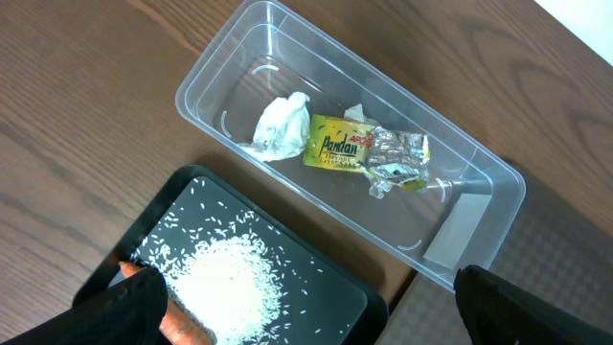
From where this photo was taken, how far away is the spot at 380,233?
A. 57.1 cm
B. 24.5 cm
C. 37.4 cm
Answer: C
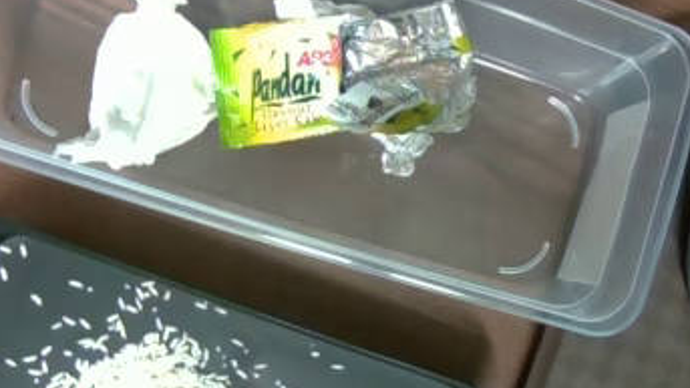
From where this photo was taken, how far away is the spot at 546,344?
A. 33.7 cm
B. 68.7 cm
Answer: A
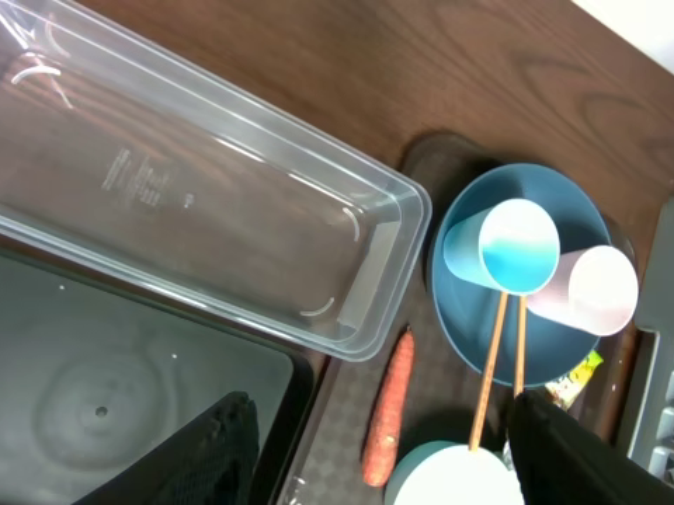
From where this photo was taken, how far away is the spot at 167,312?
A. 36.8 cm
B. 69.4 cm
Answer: A
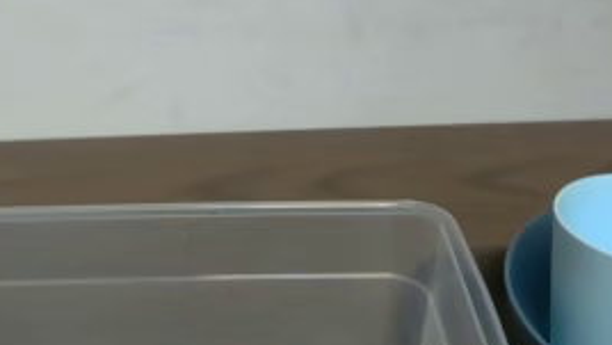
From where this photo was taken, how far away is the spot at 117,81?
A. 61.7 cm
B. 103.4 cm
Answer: A
